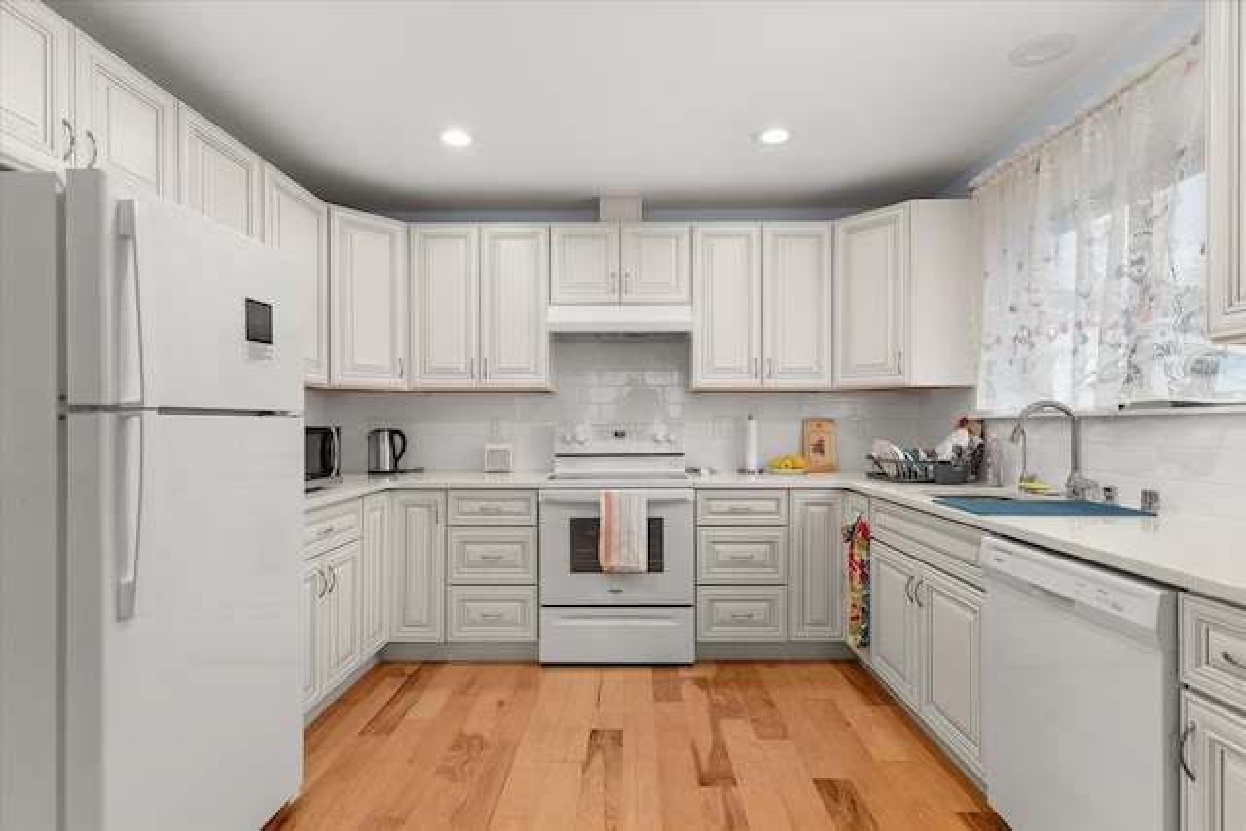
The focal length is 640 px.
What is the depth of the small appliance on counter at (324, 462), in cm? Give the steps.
Edges: (319, 426), (319, 488)
Real size ≈ 31.8 cm
Apparent size = 488 - 426 = 62 px
Depth = focal length · real size / apparent size = 640 · 31.8 / 62 = 328.3 cm
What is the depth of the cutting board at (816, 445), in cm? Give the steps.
Edges: (819, 418), (819, 472)
Real size ≈ 33.0 cm
Apparent size = 472 - 418 = 54 px
Depth = focal length · real size / apparent size = 640 · 33.0 / 54 = 391.1 cm
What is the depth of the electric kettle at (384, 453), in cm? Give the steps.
Edges: (387, 427), (387, 473)
Real size ≈ 26.2 cm
Apparent size = 473 - 427 = 46 px
Depth = focal length · real size / apparent size = 640 · 26.2 / 46 = 364.5 cm
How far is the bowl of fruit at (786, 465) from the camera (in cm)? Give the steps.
Edges: (768, 464), (806, 464)
Real size ≈ 22.0 cm
Apparent size = 806 - 768 = 38 px
Depth = focal length · real size / apparent size = 640 · 22.0 / 38 = 370.5 cm
